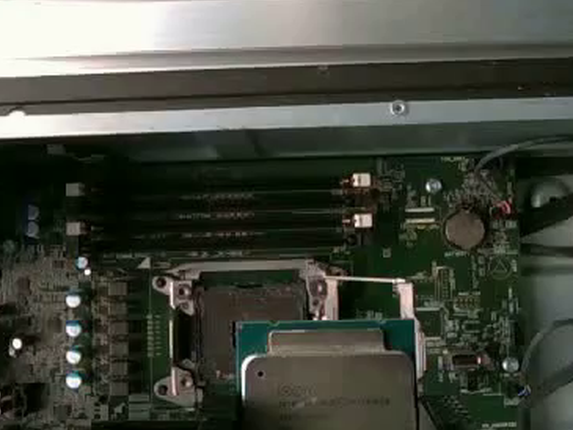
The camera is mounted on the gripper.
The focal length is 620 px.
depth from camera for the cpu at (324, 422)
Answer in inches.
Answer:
~6.1 in.
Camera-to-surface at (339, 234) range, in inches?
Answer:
~12.9 in.
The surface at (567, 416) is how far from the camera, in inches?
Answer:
~13.1 in.
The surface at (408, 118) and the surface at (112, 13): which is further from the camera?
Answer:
The surface at (112, 13).
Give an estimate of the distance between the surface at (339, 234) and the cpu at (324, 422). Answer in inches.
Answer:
~7.0 in.
